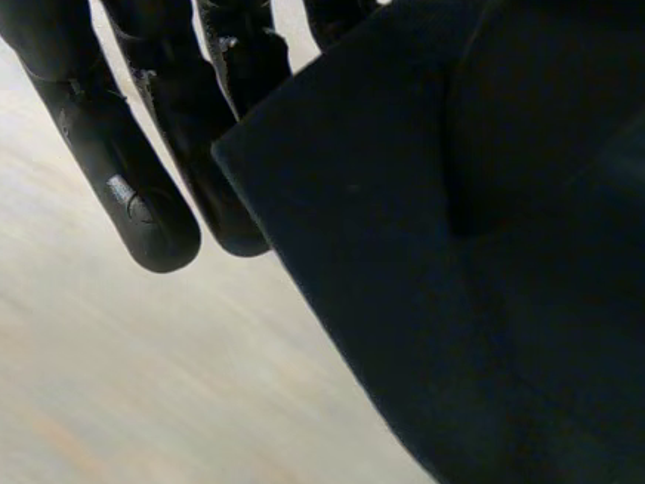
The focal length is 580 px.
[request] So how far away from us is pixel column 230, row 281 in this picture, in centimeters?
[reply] 59.9 centimeters from the camera.
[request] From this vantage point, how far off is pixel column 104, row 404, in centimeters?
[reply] That's 55.6 centimeters.
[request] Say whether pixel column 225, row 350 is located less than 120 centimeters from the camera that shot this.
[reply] yes
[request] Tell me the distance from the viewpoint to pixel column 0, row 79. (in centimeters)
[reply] That's 66.9 centimeters.
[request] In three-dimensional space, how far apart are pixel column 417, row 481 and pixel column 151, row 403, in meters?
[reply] My estimate is 0.265 meters.
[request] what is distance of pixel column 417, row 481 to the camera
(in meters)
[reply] Roughly 0.537 meters.
